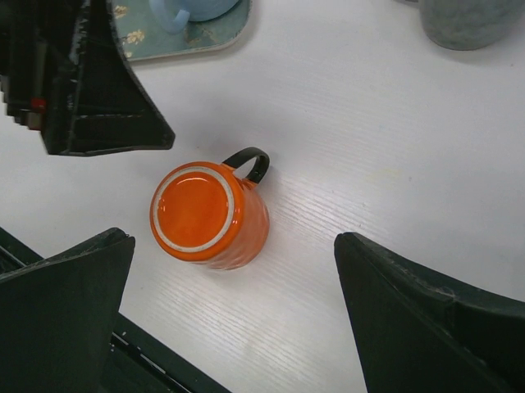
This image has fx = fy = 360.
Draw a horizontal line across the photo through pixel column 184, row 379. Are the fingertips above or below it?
above

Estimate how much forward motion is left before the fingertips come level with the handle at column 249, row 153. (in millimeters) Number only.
154

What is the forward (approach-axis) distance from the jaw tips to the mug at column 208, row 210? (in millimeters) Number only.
86

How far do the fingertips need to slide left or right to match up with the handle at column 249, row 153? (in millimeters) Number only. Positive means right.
12

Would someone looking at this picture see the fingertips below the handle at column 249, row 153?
yes

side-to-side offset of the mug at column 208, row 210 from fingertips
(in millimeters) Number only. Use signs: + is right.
-21

